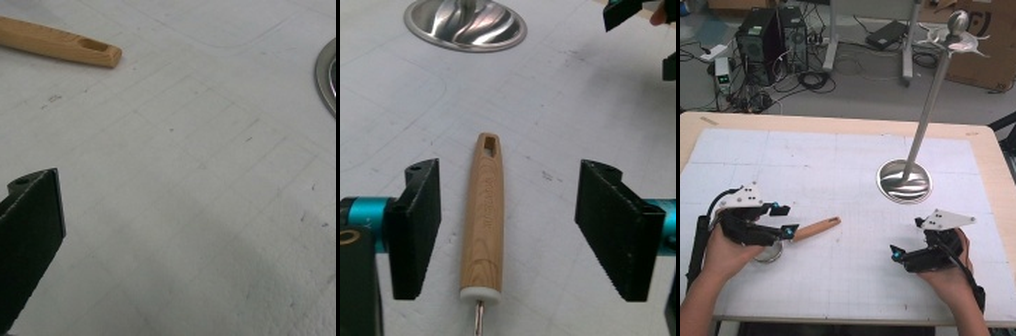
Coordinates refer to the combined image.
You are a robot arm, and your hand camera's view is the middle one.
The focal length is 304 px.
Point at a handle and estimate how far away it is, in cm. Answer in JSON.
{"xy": [485, 210], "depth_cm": 17.2}
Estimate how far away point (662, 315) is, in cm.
16.2
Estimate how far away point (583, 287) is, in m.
0.167
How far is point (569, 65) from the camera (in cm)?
34.1
